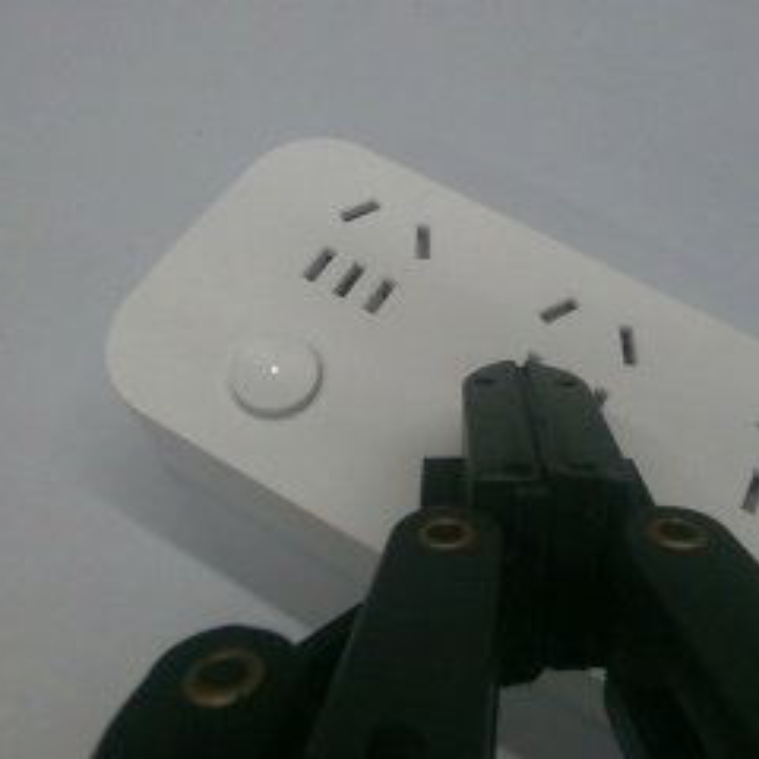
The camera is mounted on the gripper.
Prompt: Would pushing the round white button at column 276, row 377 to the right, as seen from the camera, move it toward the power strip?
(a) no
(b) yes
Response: (b) yes

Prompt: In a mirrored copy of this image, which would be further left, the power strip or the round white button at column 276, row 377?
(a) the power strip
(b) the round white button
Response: (a) the power strip

